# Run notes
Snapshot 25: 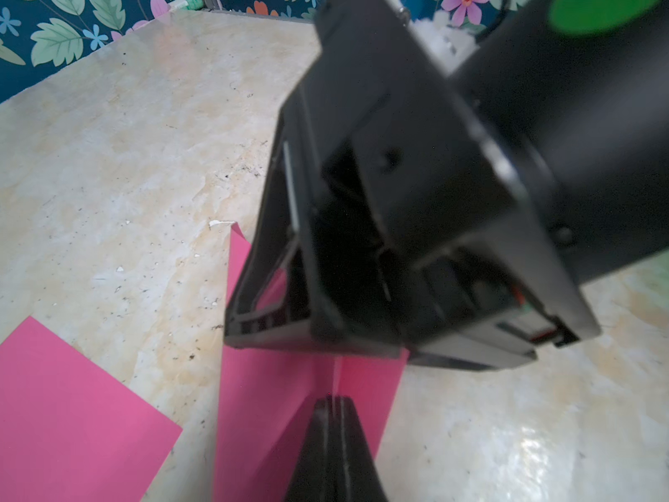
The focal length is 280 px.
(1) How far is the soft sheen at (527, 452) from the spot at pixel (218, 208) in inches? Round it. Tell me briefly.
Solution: Close to 9 in.
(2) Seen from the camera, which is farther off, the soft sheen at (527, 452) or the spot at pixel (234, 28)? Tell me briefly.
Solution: The spot at pixel (234, 28), by depth.
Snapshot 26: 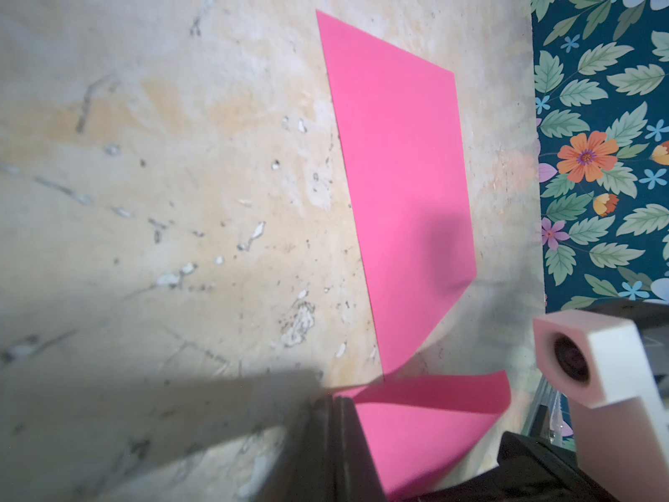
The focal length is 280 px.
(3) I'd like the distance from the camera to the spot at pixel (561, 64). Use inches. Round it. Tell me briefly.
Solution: Around 22 in.
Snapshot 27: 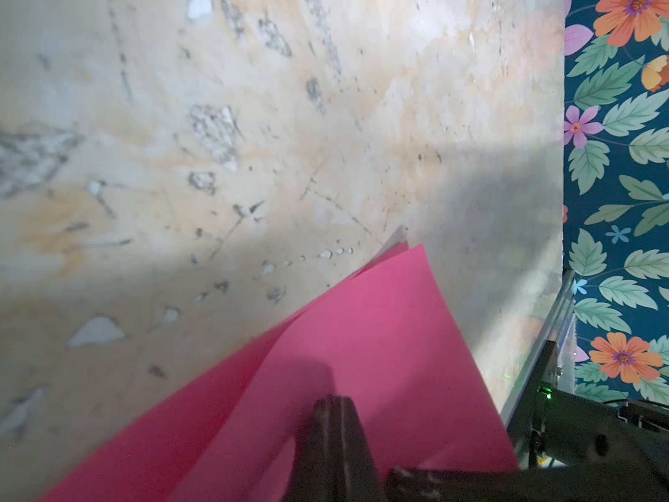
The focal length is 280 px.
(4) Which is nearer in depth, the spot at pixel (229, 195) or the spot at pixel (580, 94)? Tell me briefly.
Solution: The nearer one is the spot at pixel (229, 195).
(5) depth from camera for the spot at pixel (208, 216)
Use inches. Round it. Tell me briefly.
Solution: Maybe 3 in.
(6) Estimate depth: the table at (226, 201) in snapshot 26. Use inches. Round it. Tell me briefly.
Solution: I'd estimate 3 in.
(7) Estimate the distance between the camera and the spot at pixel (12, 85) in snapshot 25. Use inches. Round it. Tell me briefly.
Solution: Around 16 in.
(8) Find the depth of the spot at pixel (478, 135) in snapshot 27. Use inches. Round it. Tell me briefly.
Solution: Around 7 in.
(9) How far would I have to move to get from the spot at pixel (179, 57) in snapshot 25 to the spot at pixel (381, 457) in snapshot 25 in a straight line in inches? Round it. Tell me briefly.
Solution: About 20 in, straight-line.
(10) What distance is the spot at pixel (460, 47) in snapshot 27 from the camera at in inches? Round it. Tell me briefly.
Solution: It's about 6 in away.
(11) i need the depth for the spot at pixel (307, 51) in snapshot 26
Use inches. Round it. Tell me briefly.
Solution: Estimated at 4 in.
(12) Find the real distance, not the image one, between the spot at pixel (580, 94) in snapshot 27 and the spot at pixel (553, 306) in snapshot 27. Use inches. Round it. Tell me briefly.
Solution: Best guess: 13 in.
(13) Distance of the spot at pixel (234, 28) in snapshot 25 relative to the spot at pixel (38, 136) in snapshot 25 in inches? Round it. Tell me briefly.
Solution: Best guess: 12 in.
